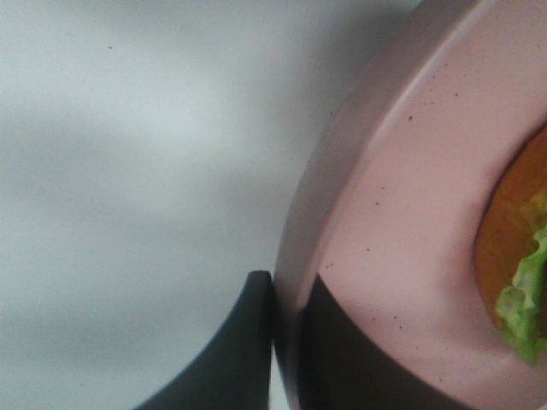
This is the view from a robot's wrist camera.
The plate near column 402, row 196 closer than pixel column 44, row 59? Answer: Yes.
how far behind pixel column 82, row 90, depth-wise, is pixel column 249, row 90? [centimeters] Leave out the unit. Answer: 2.5
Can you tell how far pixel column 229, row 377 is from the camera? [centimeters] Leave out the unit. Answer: 6.9
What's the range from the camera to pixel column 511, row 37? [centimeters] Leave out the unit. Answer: 11.0
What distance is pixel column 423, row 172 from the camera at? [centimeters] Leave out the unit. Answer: 12.8
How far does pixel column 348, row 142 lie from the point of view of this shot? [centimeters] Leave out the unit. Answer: 8.4
